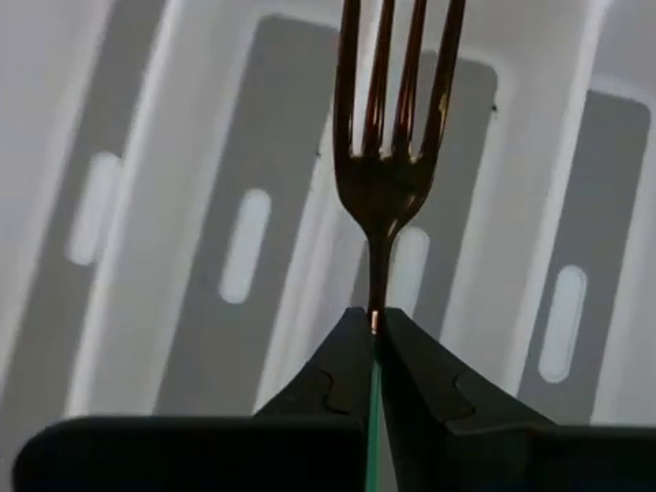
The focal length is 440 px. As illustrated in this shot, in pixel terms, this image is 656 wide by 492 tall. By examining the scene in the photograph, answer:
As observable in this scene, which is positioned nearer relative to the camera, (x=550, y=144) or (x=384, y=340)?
(x=384, y=340)

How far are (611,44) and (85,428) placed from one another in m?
0.17

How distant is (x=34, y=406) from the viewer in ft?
0.51

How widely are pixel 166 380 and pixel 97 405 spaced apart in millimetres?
22

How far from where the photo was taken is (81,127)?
162mm

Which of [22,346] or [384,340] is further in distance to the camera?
[22,346]

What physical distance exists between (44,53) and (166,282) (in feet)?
0.34

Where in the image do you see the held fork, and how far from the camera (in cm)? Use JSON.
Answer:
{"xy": [384, 186], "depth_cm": 11.0}

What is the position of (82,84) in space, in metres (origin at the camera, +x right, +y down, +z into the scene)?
(-0.092, -0.061, 0.165)

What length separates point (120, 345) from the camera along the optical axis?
0.494 feet

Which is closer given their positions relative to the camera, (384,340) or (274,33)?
(384,340)

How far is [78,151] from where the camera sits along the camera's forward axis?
0.16 metres

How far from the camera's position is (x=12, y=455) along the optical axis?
0.15 m

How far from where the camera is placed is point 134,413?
14.6 cm

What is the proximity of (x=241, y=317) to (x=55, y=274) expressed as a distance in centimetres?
7.0

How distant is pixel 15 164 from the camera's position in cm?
16.7

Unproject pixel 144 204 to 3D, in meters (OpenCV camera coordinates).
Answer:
(-0.062, -0.014, 0.148)

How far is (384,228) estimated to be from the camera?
108 mm
